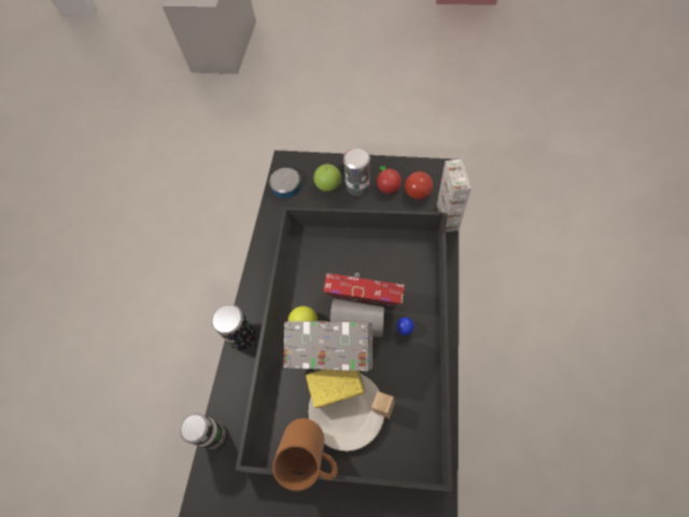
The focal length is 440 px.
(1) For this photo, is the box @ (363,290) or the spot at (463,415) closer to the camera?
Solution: Of the box @ (363,290) and the spot at (463,415), nearest the camera position is the box @ (363,290).
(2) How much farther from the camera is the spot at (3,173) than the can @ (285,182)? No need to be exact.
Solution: From the viewpoint, the spot at (3,173) is farther than the can @ (285,182) by approximately 106 cm.
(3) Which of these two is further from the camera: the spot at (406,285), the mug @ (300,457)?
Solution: Looking at the spot at (406,285) and the mug @ (300,457), the one further back is the spot at (406,285).
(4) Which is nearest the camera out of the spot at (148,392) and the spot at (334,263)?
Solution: In this photo, of the spot at (148,392) and the spot at (334,263), the one closer to the camera is the spot at (334,263).
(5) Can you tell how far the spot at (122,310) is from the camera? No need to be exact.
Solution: Seen from the camera, the spot at (122,310) lies at a depth of 184 cm.
